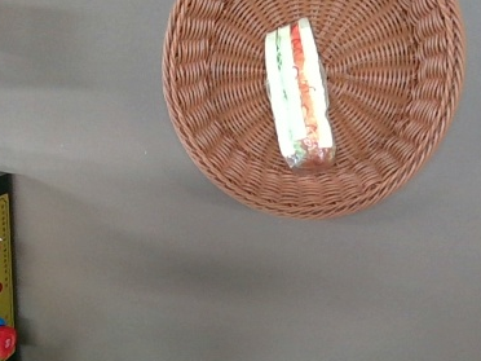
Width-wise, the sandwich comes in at 2 in.
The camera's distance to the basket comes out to 22 in.
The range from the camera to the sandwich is 18 in.
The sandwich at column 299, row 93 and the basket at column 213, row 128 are 5 in apart.
